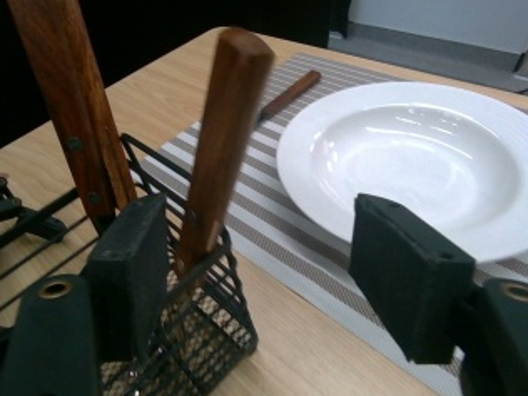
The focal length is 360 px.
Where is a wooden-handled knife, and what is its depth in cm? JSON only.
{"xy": [244, 54], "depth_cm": 8.5}
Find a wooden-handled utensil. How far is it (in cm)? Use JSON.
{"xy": [47, 19], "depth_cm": 13.4}
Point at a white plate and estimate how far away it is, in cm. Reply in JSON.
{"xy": [426, 146], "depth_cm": 32.5}
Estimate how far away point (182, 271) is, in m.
0.14
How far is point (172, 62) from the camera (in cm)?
54.6
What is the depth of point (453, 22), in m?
1.53
